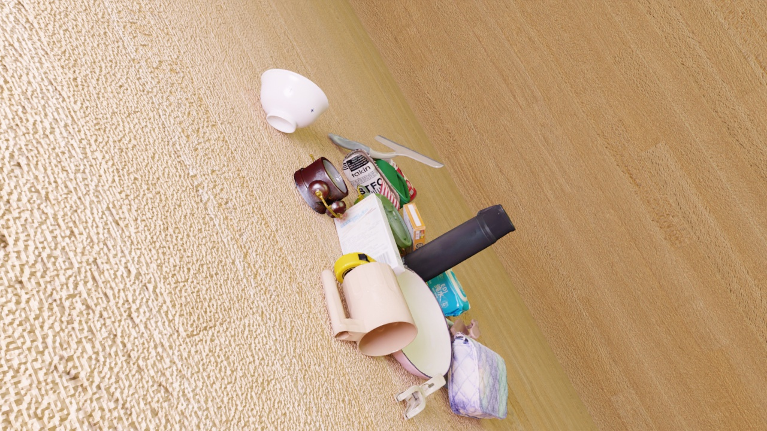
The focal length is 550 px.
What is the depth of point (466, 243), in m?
1.058
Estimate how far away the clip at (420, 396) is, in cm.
77.8
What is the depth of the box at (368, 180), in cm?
116.8
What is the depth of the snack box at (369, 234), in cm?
87.4
